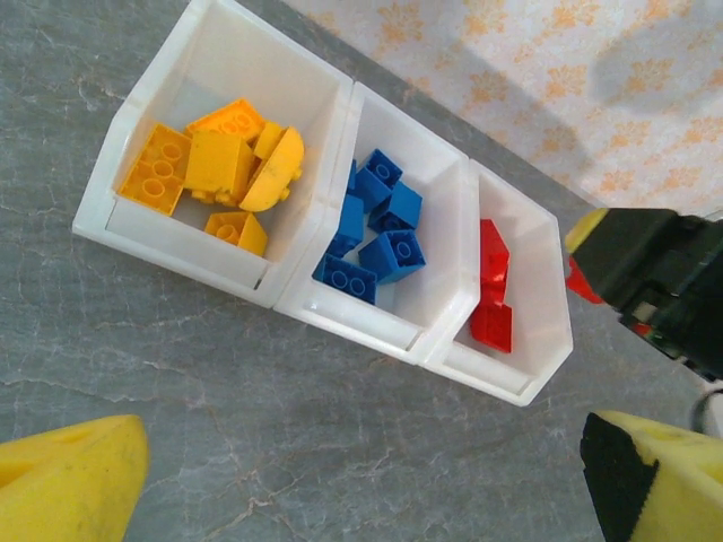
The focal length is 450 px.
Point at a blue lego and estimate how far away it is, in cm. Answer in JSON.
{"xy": [392, 254], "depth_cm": 33.7}
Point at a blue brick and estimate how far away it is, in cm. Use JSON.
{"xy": [400, 211], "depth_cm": 37.9}
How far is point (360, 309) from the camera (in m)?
0.302
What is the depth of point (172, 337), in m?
0.271
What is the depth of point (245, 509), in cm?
25.6
